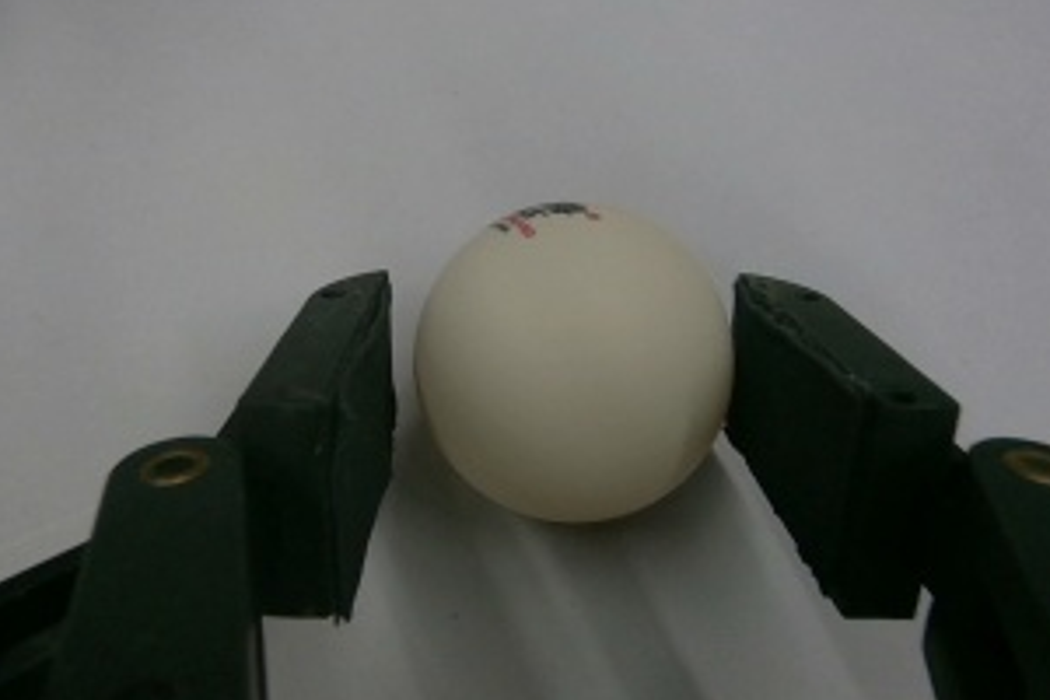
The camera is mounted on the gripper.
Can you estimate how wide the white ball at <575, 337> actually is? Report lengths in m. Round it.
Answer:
0.03 metres
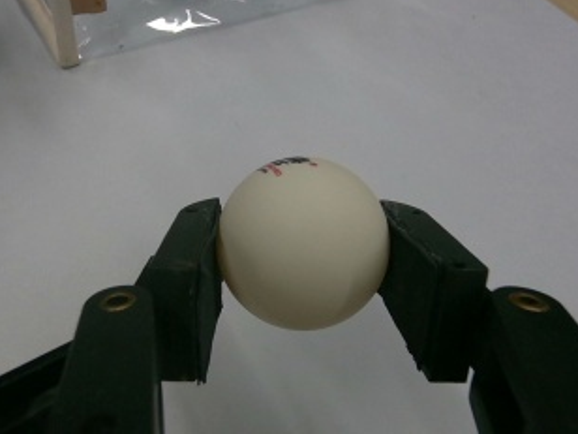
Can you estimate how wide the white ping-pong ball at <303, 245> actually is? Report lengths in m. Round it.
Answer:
0.03 metres
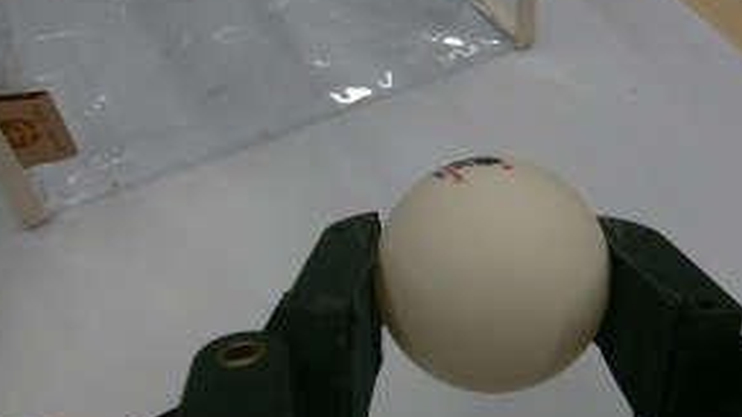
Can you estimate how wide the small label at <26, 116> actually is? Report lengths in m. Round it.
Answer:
0.02 metres
